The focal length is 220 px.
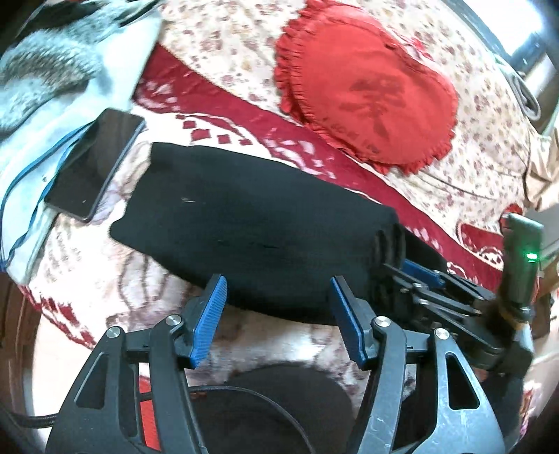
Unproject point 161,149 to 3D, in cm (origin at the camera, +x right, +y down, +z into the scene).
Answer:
(-11.2, -7.7, 17.8)

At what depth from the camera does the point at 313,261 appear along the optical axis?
0.616ft

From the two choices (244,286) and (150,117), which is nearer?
(244,286)

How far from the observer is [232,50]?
1.169 ft

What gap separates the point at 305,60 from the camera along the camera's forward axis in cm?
29.3

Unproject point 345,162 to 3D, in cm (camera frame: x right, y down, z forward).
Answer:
(11.2, -10.8, 32.9)

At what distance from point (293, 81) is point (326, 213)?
0.284 m

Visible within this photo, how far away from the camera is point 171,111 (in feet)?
0.856

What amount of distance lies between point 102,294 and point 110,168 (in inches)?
5.29

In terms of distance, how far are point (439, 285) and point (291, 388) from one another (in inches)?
6.79

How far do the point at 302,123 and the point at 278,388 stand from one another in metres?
0.448

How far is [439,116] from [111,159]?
21.50 inches

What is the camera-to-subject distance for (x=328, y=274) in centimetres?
18.7

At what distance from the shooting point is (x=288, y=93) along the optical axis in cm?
38.1

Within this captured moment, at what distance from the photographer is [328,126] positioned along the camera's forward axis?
37.7 centimetres

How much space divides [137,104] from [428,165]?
24.57 inches

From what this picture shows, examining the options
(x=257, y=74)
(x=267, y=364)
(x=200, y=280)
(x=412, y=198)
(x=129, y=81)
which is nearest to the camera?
(x=200, y=280)

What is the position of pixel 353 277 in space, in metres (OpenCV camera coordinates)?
(0.075, 0.047, 0.197)

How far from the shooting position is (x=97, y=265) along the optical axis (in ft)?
0.474

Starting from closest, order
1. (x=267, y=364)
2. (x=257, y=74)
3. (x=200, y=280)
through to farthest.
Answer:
(x=200, y=280), (x=267, y=364), (x=257, y=74)

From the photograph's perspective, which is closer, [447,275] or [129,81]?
[447,275]

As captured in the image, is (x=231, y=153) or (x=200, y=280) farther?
(x=231, y=153)

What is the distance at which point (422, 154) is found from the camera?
370mm
